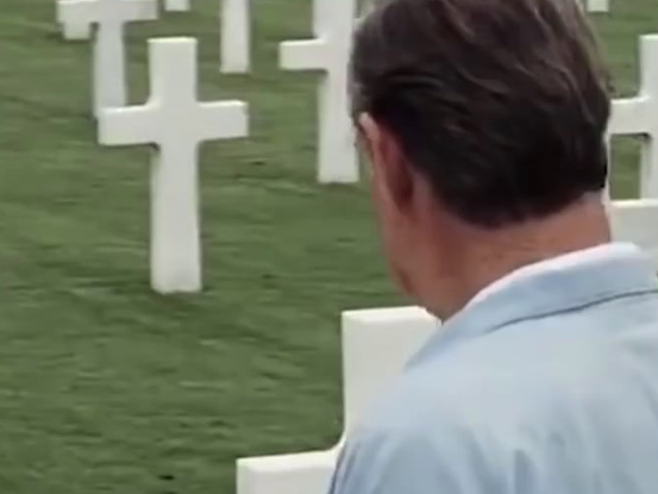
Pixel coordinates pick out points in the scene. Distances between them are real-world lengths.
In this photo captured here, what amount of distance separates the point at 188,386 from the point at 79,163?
397cm

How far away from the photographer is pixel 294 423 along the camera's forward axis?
6.35 meters

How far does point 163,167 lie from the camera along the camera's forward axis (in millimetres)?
7937

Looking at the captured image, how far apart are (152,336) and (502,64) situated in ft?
17.8

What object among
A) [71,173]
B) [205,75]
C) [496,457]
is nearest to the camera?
[496,457]

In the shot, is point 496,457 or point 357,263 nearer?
point 496,457

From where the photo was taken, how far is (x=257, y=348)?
7179 millimetres

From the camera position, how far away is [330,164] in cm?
1005

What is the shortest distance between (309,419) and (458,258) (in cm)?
442

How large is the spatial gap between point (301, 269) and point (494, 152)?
6411mm

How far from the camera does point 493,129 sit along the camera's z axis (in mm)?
1933

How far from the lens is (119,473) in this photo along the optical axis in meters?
5.87

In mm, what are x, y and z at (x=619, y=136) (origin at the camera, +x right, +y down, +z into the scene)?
(933, -356, 9081)

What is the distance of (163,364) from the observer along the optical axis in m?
6.96

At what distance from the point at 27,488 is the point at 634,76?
28.1 ft

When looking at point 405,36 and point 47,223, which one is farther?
point 47,223

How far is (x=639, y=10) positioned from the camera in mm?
18362

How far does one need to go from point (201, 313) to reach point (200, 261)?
580mm

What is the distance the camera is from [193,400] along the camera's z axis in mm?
6572

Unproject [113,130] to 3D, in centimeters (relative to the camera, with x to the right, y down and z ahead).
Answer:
(-59, -32, 782)

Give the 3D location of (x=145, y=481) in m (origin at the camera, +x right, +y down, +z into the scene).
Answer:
(-0.37, 0.48, 5.80)

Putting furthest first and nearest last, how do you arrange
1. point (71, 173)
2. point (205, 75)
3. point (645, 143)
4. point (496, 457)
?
point (205, 75), point (71, 173), point (645, 143), point (496, 457)

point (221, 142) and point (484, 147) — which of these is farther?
point (221, 142)
